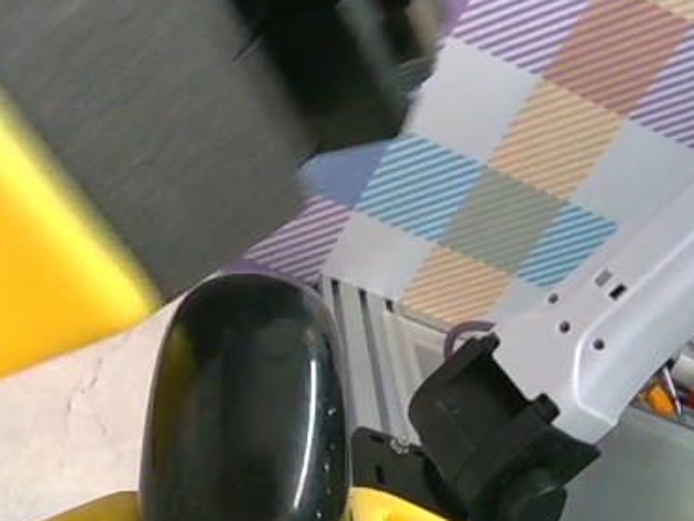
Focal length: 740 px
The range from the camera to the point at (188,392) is 6.5 cm.
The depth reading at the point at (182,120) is 8.0 cm.
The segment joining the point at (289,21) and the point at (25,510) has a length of 33.8 cm.
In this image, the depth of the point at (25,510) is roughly 35.7 cm.
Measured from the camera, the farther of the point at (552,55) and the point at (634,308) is the point at (552,55).
